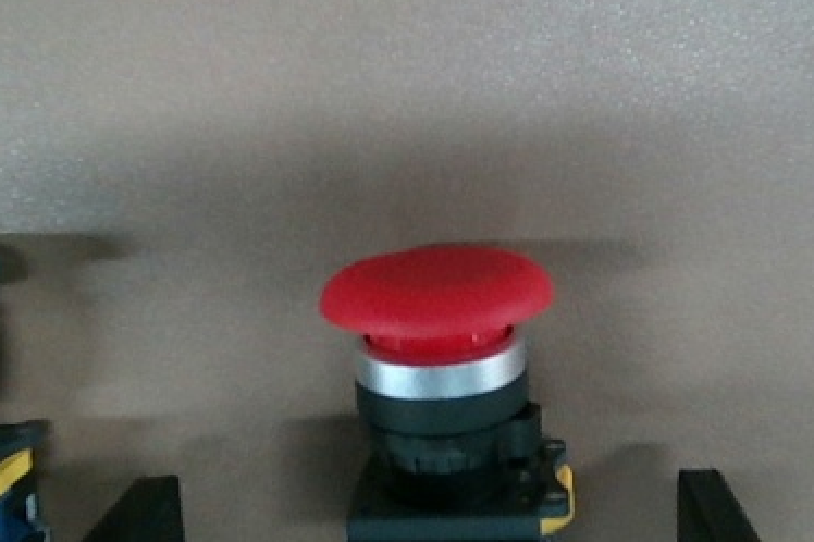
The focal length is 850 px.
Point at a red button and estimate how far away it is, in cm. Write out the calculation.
Position in the image: (429, 308)
Edge pixels: (321, 305), (547, 305)
Span in the image = 547 - 321 = 226 px
Actual span ≈ 3.8 cm
Distance = focal length * actual span / span in the image = 850 * 3.8 / 226 = 14.3 cm
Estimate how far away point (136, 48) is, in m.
0.161
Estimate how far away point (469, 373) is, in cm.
13.8
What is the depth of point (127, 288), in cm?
16.6
